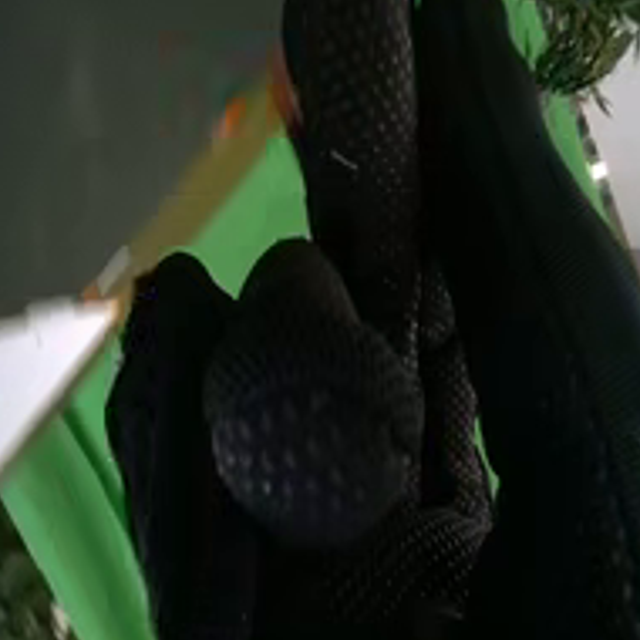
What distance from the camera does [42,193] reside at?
158 millimetres

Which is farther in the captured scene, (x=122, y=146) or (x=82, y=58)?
(x=122, y=146)

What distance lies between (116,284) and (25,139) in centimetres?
16.5

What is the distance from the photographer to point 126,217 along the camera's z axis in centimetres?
23.3

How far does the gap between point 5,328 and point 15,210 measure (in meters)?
0.072

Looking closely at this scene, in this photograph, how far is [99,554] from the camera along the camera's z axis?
50.68 inches

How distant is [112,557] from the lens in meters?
1.291

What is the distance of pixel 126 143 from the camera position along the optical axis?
18.7 cm

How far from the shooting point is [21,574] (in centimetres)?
237.3

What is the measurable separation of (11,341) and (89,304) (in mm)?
58

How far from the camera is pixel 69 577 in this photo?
4.156 ft

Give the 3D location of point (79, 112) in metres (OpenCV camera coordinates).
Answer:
(-0.095, -0.046, 0.148)

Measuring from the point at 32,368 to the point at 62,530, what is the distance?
1261 millimetres

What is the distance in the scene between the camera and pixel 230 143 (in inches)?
12.07

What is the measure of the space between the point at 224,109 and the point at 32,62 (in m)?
0.145

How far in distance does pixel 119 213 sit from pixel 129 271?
8.1 centimetres

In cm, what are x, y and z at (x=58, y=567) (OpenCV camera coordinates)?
(-85.6, 45.7, 126.2)

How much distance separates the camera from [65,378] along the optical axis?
1.087 ft

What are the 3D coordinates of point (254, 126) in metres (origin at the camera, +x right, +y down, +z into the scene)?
(-0.057, -0.095, 0.329)
